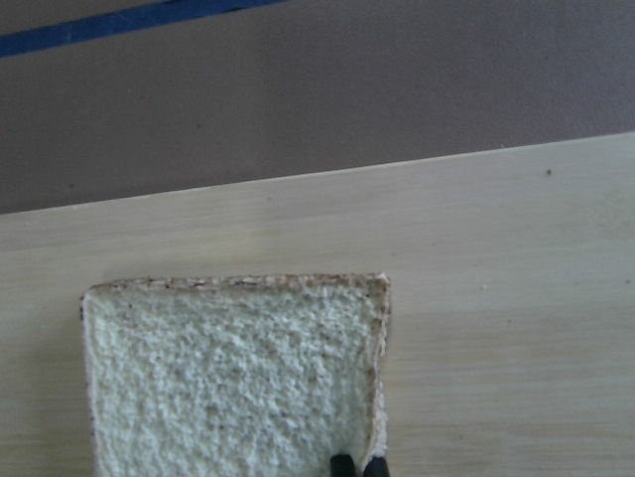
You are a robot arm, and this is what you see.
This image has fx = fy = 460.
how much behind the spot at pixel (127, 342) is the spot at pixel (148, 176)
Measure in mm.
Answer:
The additional distance from the camera to the spot at pixel (148, 176), beyond the spot at pixel (127, 342), is 42 mm.
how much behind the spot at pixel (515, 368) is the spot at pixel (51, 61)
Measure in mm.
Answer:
The additional distance from the camera to the spot at pixel (51, 61), beyond the spot at pixel (515, 368), is 48 mm.
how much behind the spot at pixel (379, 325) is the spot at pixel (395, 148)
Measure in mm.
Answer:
The additional distance from the camera to the spot at pixel (395, 148), beyond the spot at pixel (379, 325), is 34 mm.
